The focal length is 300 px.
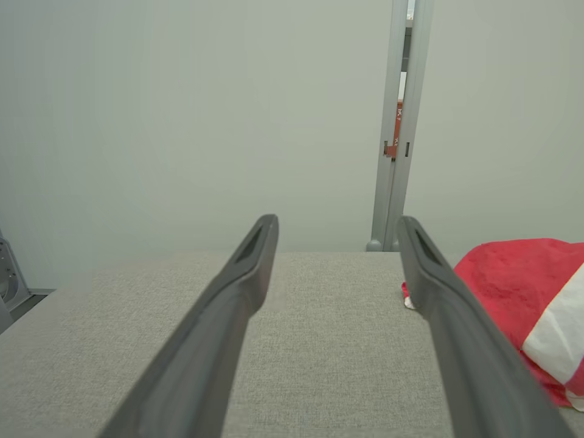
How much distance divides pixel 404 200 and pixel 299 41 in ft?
1.437

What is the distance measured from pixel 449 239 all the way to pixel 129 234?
0.845m

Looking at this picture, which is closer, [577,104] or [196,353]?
[196,353]

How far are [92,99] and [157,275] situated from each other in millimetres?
489

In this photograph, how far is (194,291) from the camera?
1.271 feet

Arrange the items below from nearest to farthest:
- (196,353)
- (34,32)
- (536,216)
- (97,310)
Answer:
(196,353)
(97,310)
(34,32)
(536,216)

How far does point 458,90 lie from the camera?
60.8 centimetres

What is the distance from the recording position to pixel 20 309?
873 millimetres

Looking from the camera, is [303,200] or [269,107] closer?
[269,107]

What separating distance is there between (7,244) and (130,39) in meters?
0.655

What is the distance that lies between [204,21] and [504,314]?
2.309 ft

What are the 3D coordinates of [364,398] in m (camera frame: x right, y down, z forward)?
(0.060, 0.149, 0.243)

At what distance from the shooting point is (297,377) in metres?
0.265

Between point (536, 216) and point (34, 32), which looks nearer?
point (34, 32)

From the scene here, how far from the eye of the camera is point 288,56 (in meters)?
0.612

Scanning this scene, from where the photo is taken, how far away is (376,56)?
59.8 centimetres

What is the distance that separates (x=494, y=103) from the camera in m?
0.612

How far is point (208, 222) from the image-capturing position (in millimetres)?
784

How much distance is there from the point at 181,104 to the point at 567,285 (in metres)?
0.720

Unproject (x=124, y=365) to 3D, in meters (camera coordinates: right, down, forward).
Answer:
(-0.155, 0.136, 0.291)

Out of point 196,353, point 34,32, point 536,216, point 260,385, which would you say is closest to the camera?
point 196,353

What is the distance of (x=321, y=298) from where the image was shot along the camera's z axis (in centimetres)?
36.0

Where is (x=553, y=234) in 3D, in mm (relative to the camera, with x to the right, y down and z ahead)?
(723, 45, 734)
